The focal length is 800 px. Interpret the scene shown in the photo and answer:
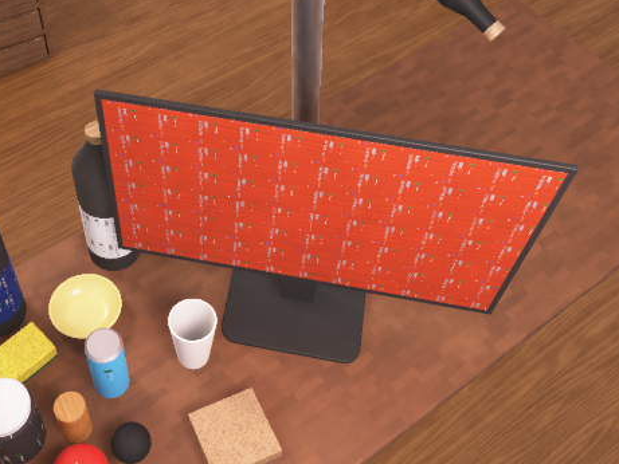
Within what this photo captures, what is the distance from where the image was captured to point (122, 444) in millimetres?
1110

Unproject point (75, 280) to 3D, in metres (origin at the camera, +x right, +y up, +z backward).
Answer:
(-0.376, -0.080, -1.273)

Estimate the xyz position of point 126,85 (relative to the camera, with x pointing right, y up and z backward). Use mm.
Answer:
(-567, 456, -2435)

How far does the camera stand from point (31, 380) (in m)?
1.20

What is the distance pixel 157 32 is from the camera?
2.58 m

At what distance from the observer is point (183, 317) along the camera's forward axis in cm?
119.9

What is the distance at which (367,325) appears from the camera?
4.312ft

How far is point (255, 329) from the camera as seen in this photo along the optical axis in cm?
127.7

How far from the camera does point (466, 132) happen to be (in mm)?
1566

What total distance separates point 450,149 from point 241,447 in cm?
52.0

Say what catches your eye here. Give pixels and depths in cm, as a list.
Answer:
- monitor (320, 216): 109.5 cm

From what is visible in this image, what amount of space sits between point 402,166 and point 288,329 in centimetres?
40.4

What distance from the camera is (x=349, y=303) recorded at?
4.333 ft
